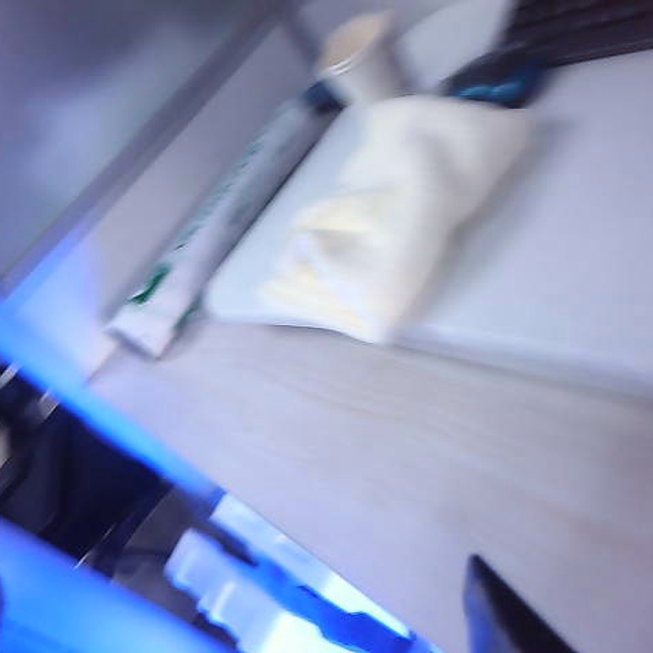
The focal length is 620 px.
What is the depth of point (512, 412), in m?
0.388
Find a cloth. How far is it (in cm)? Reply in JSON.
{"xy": [396, 219], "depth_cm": 42.3}
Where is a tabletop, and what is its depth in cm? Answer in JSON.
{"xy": [504, 449], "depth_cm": 37.5}
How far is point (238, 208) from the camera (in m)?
0.753
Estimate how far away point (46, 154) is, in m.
0.759
